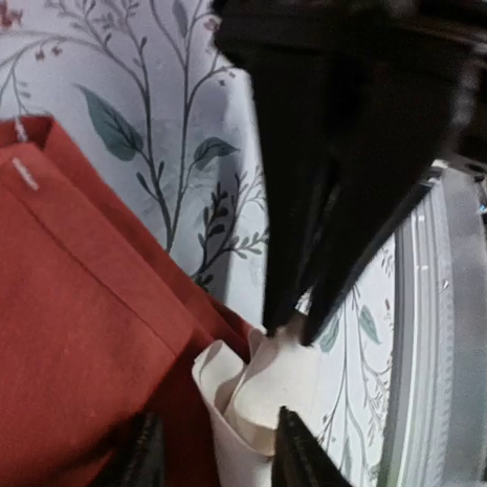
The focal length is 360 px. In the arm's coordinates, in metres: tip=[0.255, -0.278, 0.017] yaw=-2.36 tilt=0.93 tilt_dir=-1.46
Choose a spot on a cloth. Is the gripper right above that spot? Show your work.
Cloth: pixel (46, 324)
Going straight down, the gripper lands at: (220, 426)
Error right in the image: about -0.047 m
Error up in the image: about 0.029 m
Image right, in the arm's axes = (cos(yaw), sin(yaw)) = (cos(-2.36), sin(-2.36)) = (-0.710, -0.704)
Image up, in the arm's axes = (-sin(yaw), cos(yaw)) = (0.704, -0.710)
Move = error right * image right + error up * image up = -0.047 * (-0.710, -0.704) + 0.029 * (0.704, -0.710) = (0.054, 0.012) m
New position = tip + move = (0.255, -0.278) + (0.054, 0.012) = (0.309, -0.266) m
Length of the move = sqrt(0.054^2 + 0.012^2) = 0.055 m
Lined up (within 0.02 m)? 0.055 >= 0.02, so no
